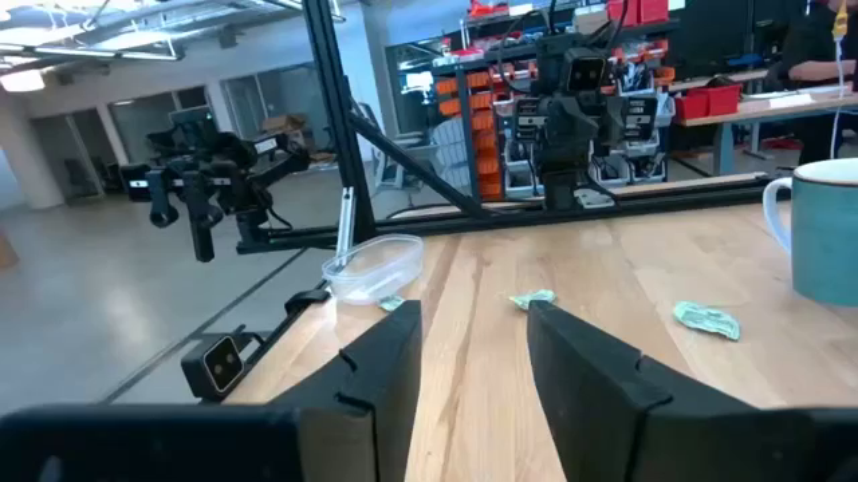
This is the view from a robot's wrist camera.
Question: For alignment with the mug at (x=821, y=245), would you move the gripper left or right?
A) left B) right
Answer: B

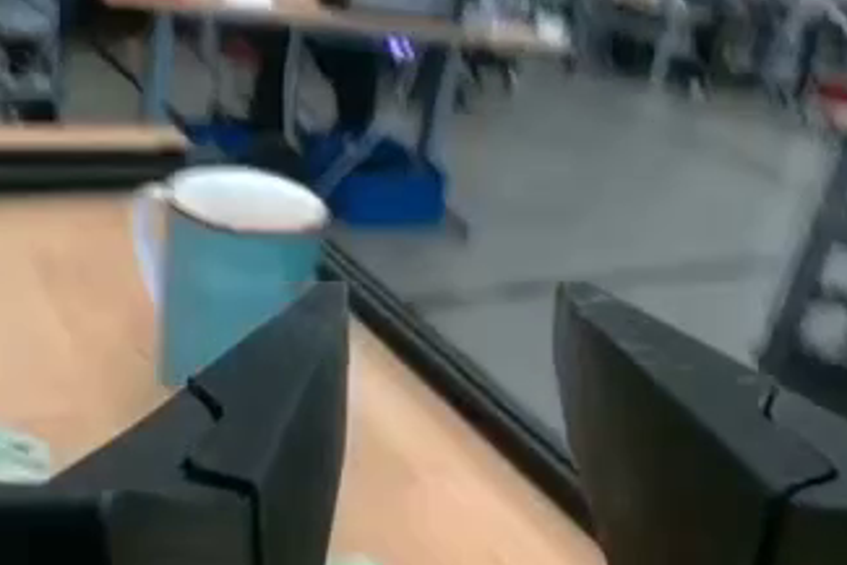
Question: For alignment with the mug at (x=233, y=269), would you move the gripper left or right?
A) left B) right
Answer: A

